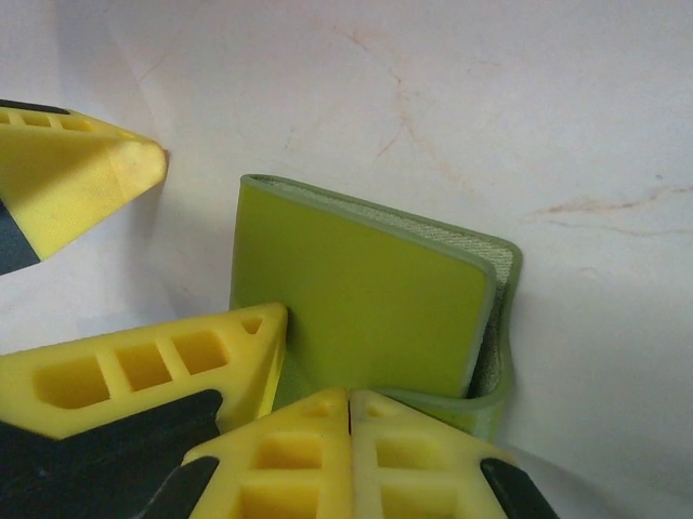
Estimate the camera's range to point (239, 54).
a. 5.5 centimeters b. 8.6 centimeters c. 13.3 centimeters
c
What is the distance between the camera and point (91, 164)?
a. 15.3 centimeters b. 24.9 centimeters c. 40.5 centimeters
a
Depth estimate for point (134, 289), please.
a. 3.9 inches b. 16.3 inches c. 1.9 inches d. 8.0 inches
d
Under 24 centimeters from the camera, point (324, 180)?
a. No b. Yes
b
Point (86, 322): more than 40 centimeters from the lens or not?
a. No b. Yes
a
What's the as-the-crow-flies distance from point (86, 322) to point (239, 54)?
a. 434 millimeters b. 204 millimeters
b
